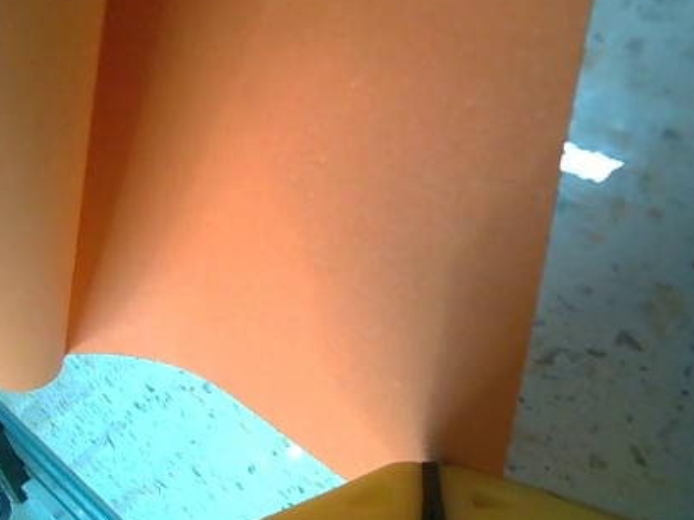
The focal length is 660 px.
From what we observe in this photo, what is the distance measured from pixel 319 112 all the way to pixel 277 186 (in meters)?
0.01

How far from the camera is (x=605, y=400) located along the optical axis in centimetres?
6.4

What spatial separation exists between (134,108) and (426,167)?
2.10 inches

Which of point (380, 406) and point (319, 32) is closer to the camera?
point (319, 32)

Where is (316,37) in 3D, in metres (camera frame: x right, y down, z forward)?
(-0.003, -0.023, 0.068)

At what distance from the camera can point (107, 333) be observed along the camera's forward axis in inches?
6.32

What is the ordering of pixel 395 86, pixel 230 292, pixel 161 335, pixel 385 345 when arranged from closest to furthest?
1. pixel 395 86
2. pixel 385 345
3. pixel 230 292
4. pixel 161 335

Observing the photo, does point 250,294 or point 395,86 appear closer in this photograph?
point 395,86

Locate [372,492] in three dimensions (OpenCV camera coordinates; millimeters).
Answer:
(3, 28, 80)

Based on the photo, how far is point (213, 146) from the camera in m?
0.09

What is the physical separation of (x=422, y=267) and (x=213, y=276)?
47mm

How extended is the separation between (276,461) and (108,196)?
2.31 inches

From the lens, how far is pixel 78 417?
23.2 centimetres

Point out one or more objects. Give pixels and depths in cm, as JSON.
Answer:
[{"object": "sheet", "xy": [321, 127], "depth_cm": 7.4}]

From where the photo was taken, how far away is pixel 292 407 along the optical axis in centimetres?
11.4

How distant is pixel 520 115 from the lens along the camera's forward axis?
0.06 m

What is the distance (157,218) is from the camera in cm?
11.3

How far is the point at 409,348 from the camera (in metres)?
0.08
